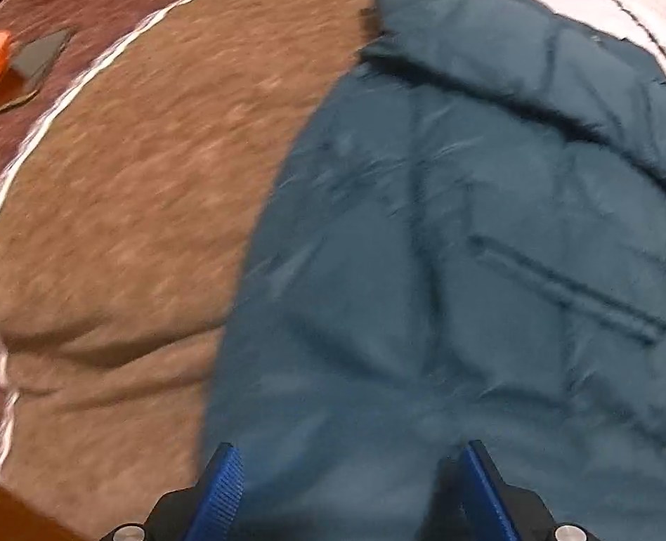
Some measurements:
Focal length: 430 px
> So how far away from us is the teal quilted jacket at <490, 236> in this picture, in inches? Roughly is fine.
Approximately 7 inches
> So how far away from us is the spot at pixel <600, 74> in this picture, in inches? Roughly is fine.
Approximately 10 inches
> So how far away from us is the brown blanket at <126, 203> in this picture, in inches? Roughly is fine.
Approximately 9 inches
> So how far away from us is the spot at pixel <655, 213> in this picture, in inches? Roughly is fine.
Approximately 9 inches
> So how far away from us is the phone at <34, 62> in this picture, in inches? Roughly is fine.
Approximately 13 inches
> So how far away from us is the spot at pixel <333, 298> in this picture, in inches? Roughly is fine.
Approximately 6 inches
